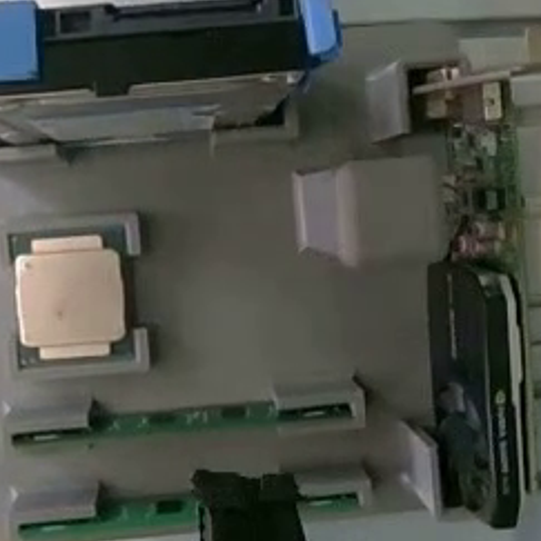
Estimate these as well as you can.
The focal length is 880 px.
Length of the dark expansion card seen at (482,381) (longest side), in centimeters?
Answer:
9.2 cm
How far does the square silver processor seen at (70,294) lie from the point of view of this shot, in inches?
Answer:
14.0 in
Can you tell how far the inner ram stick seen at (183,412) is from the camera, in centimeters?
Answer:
36.2 cm
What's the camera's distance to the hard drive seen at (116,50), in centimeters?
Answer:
22.5 cm
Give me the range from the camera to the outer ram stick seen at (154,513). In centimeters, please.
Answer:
35.4 cm
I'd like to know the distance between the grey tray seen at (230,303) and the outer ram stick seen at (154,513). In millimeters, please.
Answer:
90 mm
